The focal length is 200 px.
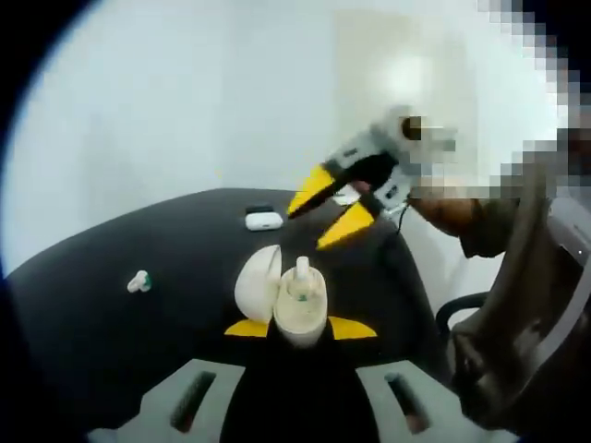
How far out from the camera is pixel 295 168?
0.77 meters

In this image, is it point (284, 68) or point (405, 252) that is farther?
point (284, 68)

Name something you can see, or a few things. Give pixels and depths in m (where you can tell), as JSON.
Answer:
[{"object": "black table", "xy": [111, 322]}, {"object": "open white charging case", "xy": [301, 314], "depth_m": 0.094}, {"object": "white earphone", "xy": [301, 274], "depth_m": 0.124}, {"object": "closed white case", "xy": [262, 220], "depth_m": 0.310}, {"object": "loose earphone", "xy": [138, 281], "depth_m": 0.128}, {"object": "black office chair", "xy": [447, 315], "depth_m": 0.364}]

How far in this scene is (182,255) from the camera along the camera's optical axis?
0.21 metres

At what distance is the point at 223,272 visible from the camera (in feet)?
0.60

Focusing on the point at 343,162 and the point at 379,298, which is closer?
the point at 379,298

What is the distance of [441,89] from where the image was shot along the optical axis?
0.48 meters

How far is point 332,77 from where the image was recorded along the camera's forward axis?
0.60 metres

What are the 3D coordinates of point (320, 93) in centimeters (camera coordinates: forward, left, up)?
(64.1, -7.6, 52.9)

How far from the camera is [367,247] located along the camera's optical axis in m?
0.25

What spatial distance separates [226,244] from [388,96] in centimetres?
75.7

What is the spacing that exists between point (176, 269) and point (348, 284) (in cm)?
17.9

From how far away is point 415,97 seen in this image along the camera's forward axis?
54.1 cm

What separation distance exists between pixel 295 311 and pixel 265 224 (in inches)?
8.66

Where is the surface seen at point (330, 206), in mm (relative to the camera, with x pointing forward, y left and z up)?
(487, -72, 53)

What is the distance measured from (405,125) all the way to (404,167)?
4.8cm

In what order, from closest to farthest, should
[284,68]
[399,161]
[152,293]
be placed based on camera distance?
[152,293] → [399,161] → [284,68]

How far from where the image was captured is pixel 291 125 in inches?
28.05
